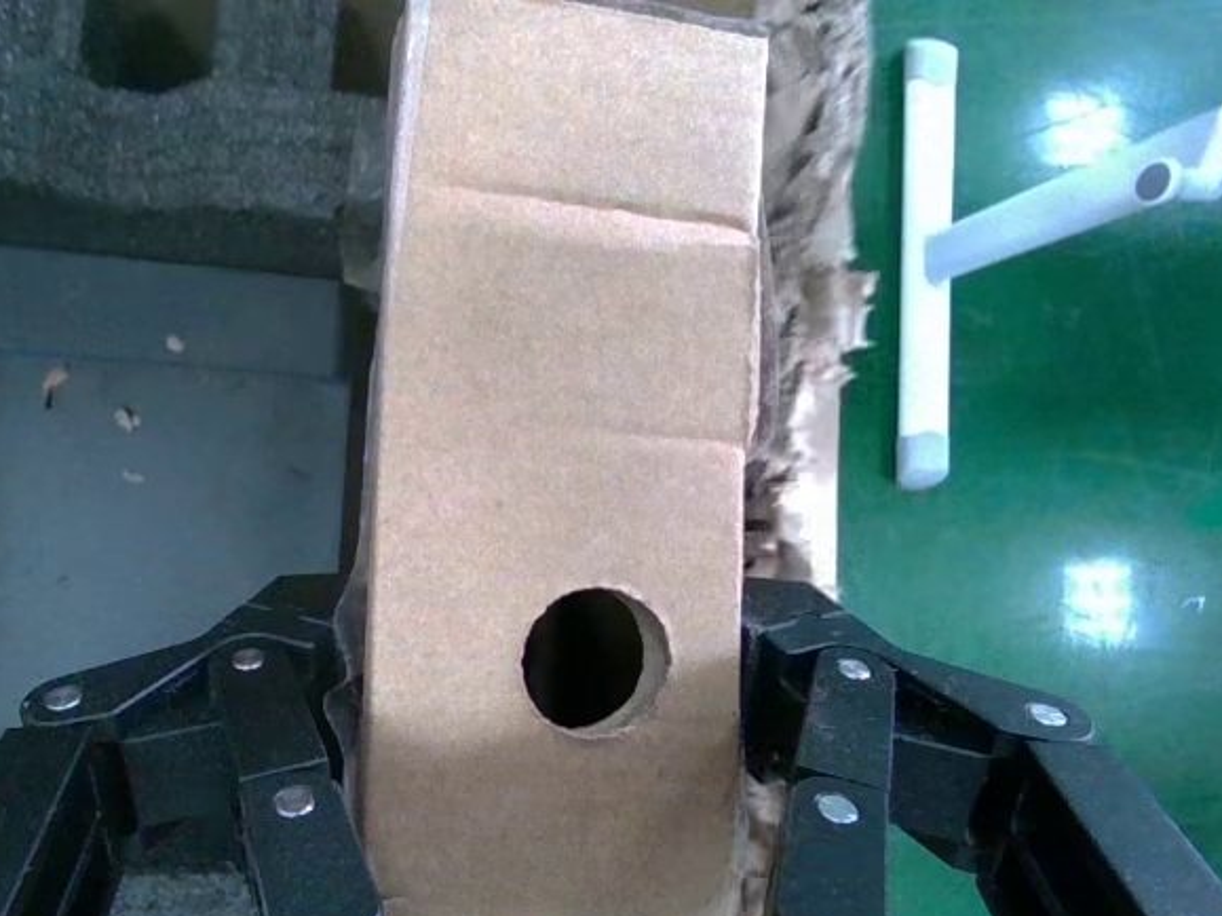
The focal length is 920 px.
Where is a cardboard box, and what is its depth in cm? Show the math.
Location: (568, 317)
Endpoints: (373, 469), (740, 485)
Apparent span = sqrt((740 - 373)^2 + (485 - 469)^2) = 367 px
Physical span ≈ 5.0 cm
Distance = focal length * physical span / apparent span = 920 * 5.0 / 367 = 12.5 cm
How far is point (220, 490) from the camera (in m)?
0.392
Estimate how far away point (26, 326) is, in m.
0.351
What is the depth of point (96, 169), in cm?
29.2
